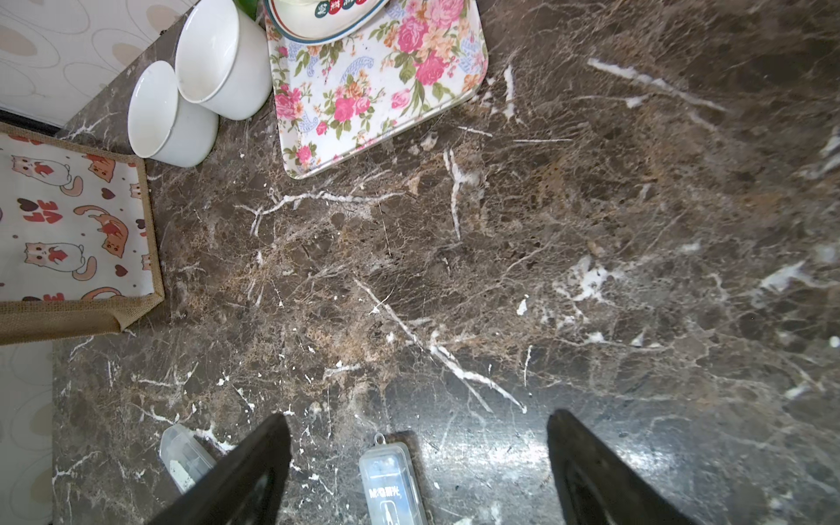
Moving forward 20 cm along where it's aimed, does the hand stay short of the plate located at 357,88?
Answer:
Yes
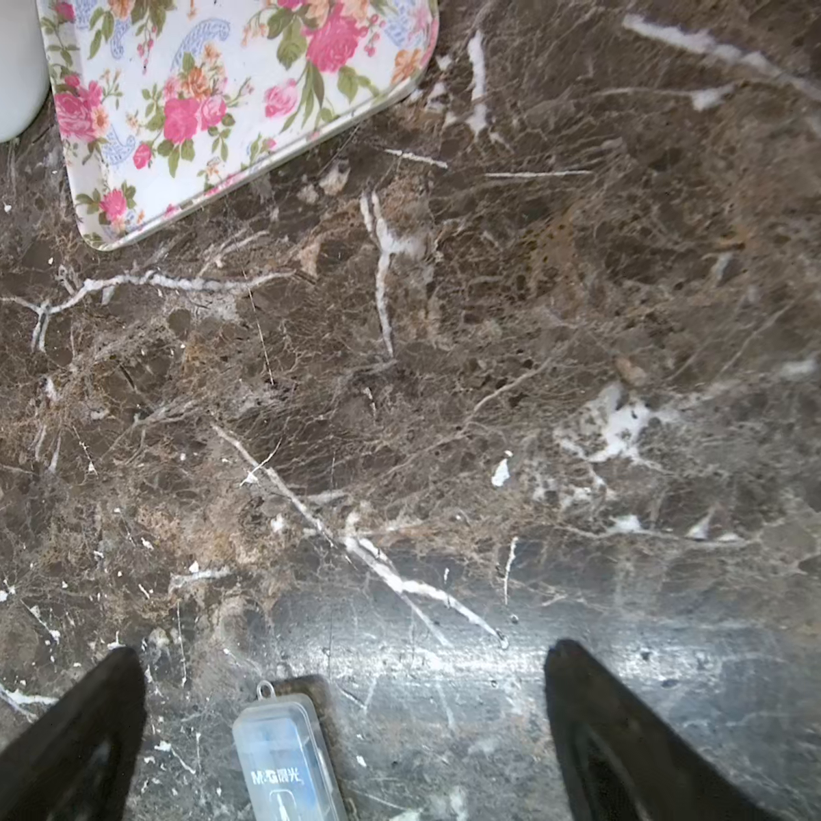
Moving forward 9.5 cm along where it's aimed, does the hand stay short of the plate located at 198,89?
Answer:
Yes
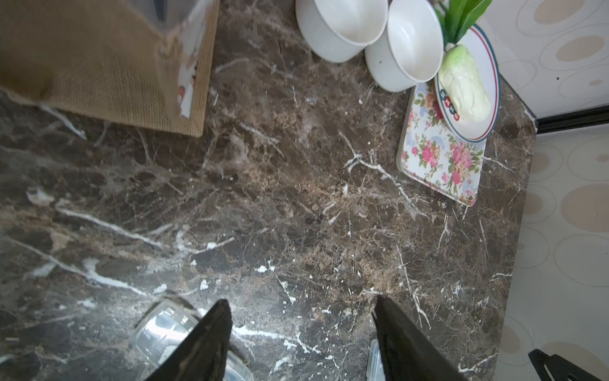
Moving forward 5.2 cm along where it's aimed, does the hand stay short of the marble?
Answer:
Yes
